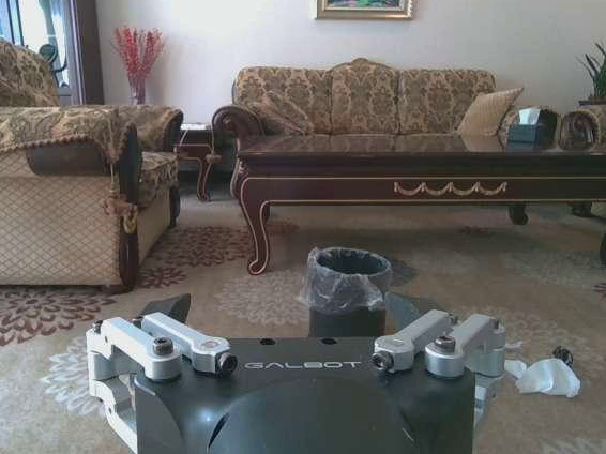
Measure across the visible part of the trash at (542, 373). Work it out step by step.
Physical span ≈ 7.9 cm
Opposite edges: (541, 392), (544, 360)
Span in the image = sqrt((544 - 541)^2 + (392 - 360)^2) = 32 px
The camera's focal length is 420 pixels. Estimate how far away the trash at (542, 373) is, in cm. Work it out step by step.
Depth = focal length * physical span / span in the image = 420 * 7.9 / 32 = 103.7 cm
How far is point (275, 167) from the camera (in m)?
1.63
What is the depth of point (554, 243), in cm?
210.5
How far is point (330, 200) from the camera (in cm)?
162.6
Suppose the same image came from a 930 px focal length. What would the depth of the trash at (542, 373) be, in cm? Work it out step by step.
Depth = focal length * physical span / span in the image = 930 * 7.9 / 32 = 229.6 cm
